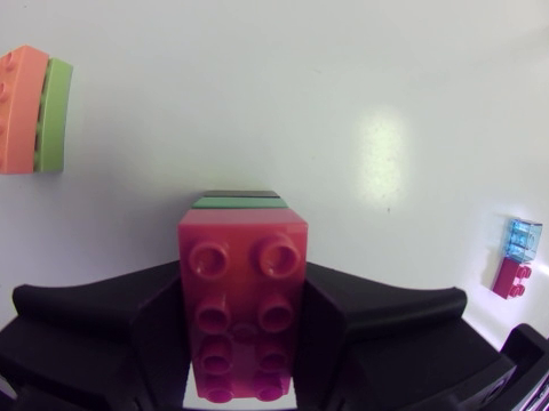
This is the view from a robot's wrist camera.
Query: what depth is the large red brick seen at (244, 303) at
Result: Roughly 7 centimeters
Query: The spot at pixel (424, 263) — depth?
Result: Roughly 14 centimeters
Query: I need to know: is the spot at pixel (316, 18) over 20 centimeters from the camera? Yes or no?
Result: No
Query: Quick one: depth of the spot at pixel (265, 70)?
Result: Roughly 11 centimeters
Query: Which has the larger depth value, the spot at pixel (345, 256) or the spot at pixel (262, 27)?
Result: The spot at pixel (345, 256)
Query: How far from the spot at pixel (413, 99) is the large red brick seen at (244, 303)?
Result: Roughly 13 centimeters
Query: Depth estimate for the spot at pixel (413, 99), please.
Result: Roughly 12 centimeters
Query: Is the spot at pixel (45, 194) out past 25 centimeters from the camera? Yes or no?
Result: No
